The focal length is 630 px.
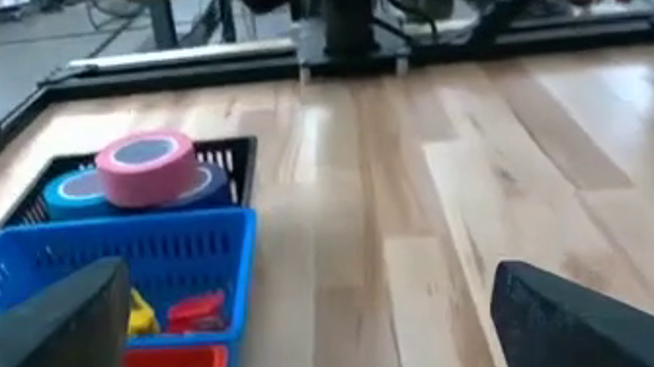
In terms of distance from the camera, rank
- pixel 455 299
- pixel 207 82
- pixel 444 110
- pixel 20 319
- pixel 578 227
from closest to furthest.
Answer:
pixel 20 319 → pixel 455 299 → pixel 578 227 → pixel 444 110 → pixel 207 82

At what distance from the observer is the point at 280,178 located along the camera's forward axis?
0.50 metres

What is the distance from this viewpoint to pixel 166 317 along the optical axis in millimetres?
356

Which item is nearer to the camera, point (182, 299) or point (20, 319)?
point (20, 319)

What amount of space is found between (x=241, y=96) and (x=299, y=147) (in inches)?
6.74

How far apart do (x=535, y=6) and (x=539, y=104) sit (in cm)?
26.9

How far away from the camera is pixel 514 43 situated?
734mm

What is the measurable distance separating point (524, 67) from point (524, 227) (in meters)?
0.31

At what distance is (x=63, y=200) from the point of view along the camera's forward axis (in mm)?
395

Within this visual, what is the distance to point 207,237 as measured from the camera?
362 mm

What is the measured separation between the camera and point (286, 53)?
78.8cm

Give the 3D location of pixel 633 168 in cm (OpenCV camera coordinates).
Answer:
(20.9, -1.0, 45.9)

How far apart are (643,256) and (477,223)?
0.306 ft

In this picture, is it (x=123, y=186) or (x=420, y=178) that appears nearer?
(x=123, y=186)

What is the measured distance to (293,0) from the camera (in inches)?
21.55

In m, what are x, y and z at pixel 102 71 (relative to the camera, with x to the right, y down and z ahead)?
(-0.299, -0.149, 0.814)

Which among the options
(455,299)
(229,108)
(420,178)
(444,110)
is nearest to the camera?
(455,299)

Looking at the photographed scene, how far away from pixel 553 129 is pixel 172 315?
1.132 feet

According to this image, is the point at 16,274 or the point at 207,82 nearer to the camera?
the point at 16,274

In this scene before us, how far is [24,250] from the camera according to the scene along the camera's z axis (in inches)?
14.26

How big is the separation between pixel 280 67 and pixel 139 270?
0.42 meters

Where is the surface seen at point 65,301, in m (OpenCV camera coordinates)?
(-0.036, 0.016, 0.083)

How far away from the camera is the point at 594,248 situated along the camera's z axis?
0.38m
